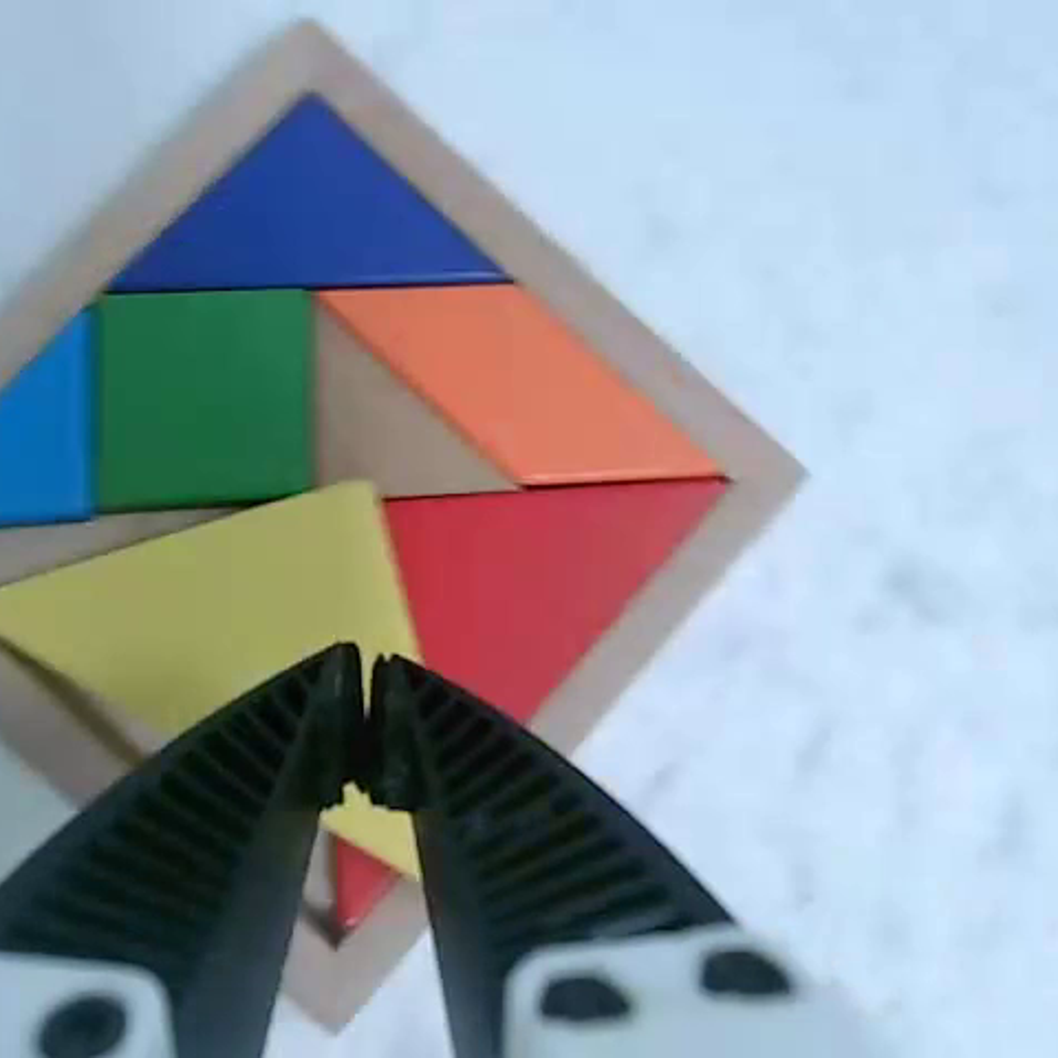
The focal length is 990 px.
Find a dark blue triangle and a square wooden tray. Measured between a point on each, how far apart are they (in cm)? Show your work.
Dark blue triangle: pixel (309, 210), depth: about 17.0 cm
Square wooden tray: pixel (706, 430), depth: about 17.1 cm
Difference in the image plane: about 7.8 cm
Depth difference = 17.1 - 17.0 = 0.1 cm
Straight-line distance = sqrt(difference in the image plane^2 + depth difference^2) = sqrt(7.8^2 + 0.1^2) = 7.8 cm
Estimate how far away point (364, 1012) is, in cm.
15.9
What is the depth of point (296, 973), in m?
0.157
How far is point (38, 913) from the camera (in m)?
0.083
